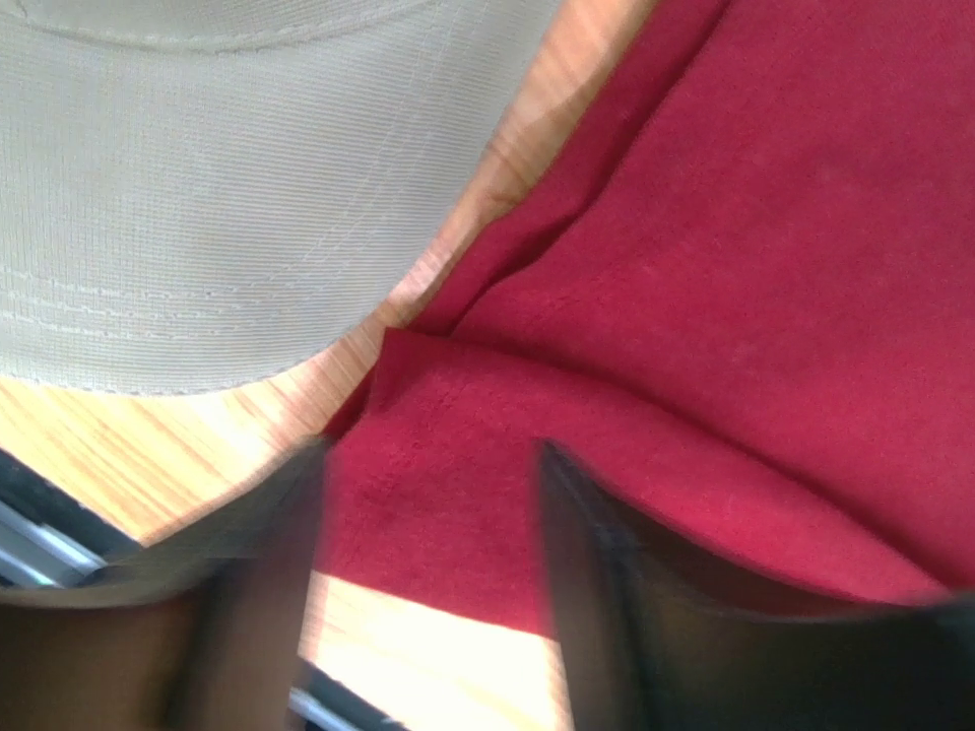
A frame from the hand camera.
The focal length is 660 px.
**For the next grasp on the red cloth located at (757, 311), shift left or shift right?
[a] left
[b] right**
[b] right

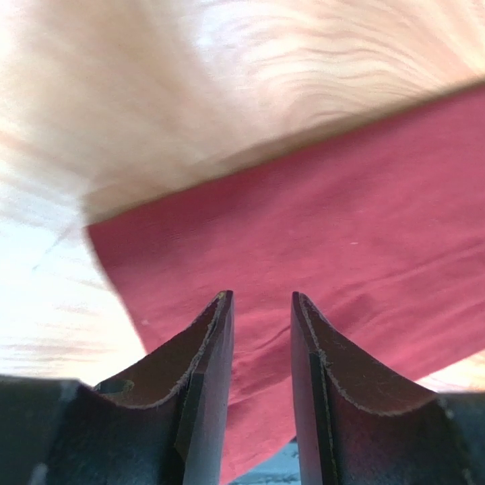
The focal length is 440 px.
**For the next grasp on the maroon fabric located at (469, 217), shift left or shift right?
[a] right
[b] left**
[a] right

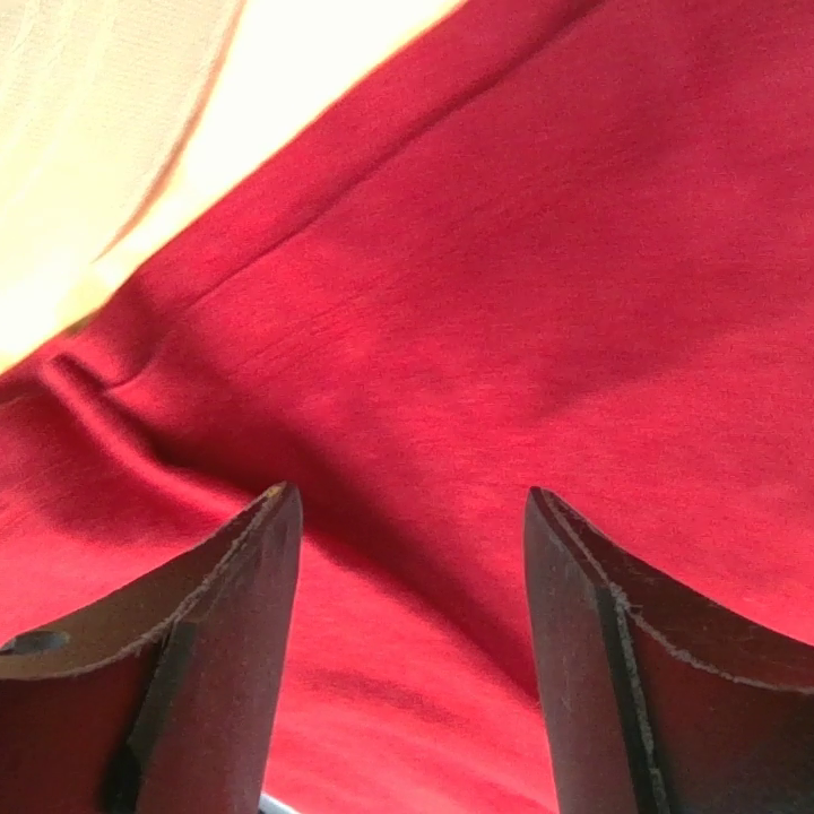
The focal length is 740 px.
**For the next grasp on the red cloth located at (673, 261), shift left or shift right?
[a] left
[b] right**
[b] right

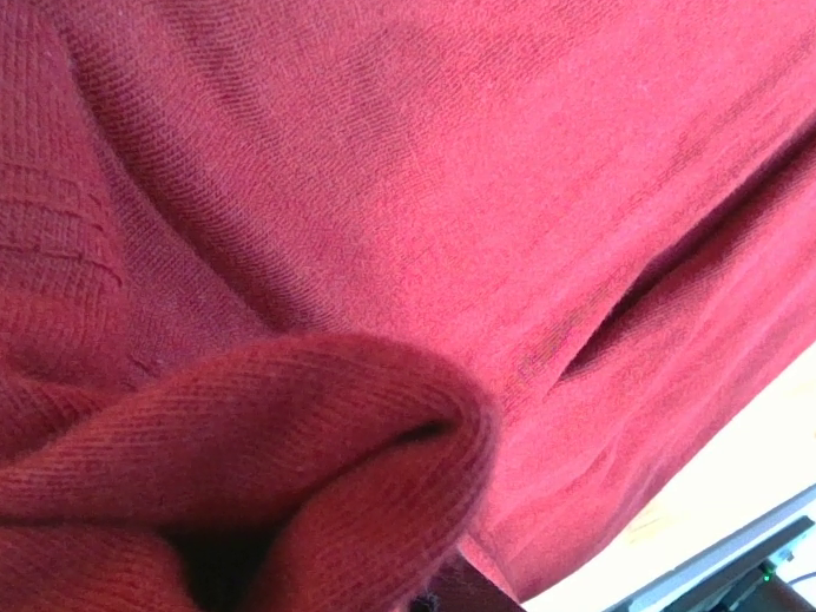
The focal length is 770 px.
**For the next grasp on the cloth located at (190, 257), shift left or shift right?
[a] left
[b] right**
[a] left

